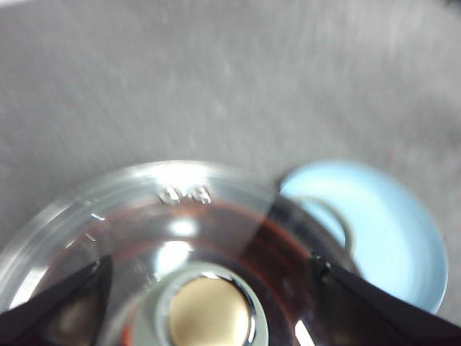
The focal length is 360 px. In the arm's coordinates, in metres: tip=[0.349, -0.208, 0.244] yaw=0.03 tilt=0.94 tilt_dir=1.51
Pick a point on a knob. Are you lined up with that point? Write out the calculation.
Knob: at (209, 321)
Going straight down, the gripper lands at: (201, 297)
Error right in the picture ≈ 0.004 m
Error up in the picture ≈ -0.010 m
Picture right, in the arm's axes = (cos(yaw), sin(yaw)) = (cos(0.03), sin(0.03)) = (1.000, 0.030)
Picture up, in the arm's axes = (-sin(yaw), cos(yaw)) = (-0.030, 1.000)
Move = error right · picture right + error up · picture up = 0.004 · (1.000, 0.030) + (-0.010) · (-0.030, 1.000) = (0.004, -0.010) m
Target = tip + move = (0.349, -0.208) + (0.004, -0.010) = (0.353, -0.218) m
Length of the move = √(0.004² + (-0.010)²) = 0.011 m
Lined up (within 0.02 m)? 0.011 < 0.02, so yes
